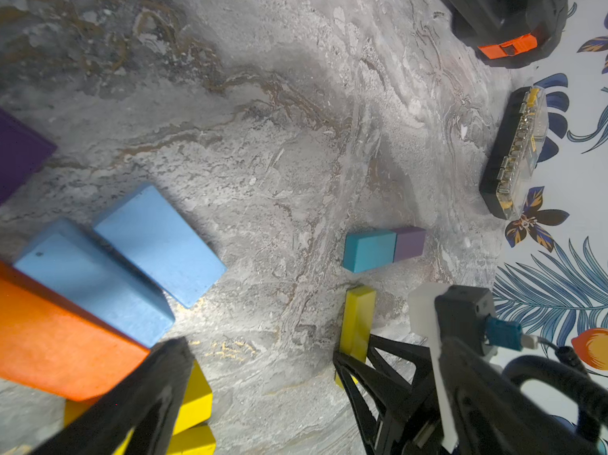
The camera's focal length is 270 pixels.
Would you say the teal block seen at (x=369, y=248) is less than 0.09 m from the gripper's fingertips? -> No.
Q: how far are the fingertips from the long yellow block seen at (x=361, y=297)? Measure in m. Round it. -> 0.16
sideways offset the purple block seen at (x=411, y=236) vs gripper
Measure in m. Round it. Count left as positive. -> -0.10
What's the distance to the orange block seen at (x=17, y=333) from the camera position? Measure in m. Round it. -> 0.10
